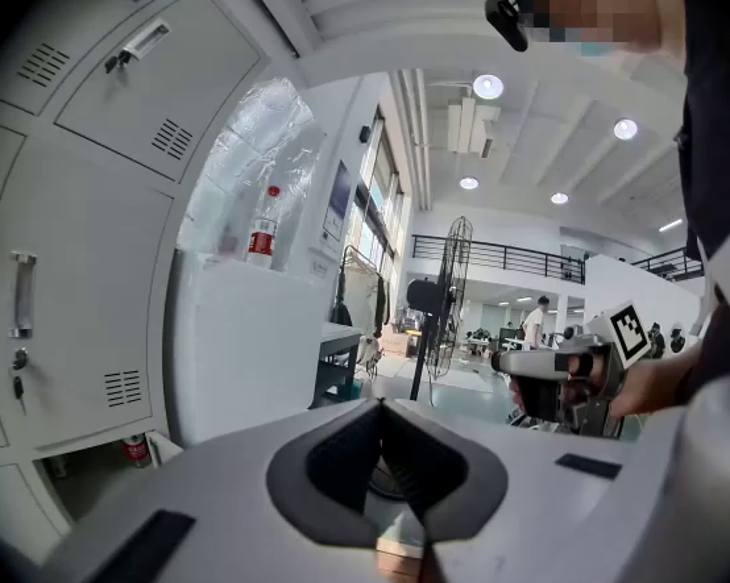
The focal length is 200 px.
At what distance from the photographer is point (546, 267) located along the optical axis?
13.860 ft

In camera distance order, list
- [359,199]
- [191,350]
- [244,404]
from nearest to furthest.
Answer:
[191,350]
[244,404]
[359,199]

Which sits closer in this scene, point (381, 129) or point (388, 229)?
point (381, 129)

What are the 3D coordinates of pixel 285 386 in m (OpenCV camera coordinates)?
(-0.260, 0.303, 0.581)

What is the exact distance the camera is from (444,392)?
245.2cm

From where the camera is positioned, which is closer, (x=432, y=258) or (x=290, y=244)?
(x=290, y=244)

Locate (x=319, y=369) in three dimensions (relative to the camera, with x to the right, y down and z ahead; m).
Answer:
(-0.330, 0.556, 1.351)

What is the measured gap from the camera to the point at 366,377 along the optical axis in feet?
8.525

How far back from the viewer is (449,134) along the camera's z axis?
3419 mm

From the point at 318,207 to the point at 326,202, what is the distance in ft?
0.389

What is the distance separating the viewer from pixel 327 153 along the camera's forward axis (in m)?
1.410

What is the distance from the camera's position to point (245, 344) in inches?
16.80

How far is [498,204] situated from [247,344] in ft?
20.941

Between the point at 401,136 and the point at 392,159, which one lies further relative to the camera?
the point at 392,159

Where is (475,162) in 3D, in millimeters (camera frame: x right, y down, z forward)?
(2578, -3140, 3949)

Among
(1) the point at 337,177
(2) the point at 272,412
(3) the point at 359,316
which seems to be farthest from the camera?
(3) the point at 359,316

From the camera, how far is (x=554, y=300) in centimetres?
422.9

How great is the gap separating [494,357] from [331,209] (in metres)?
1.644

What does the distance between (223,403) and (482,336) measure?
564.3cm

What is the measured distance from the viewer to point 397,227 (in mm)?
4972

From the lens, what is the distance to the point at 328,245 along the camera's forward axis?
1643 millimetres

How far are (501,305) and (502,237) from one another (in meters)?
1.911

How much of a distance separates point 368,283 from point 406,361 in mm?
2139
